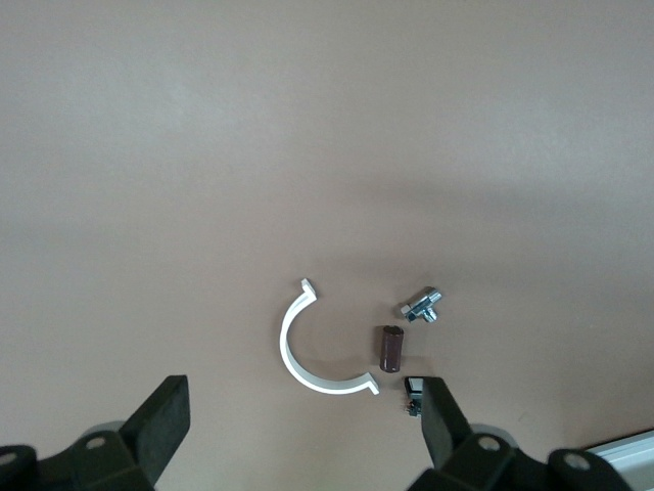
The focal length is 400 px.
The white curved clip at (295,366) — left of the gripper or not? yep
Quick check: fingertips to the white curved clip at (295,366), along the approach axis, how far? 0.400 m
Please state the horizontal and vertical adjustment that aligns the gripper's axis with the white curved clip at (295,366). 0.040 m to the left, 0.143 m down
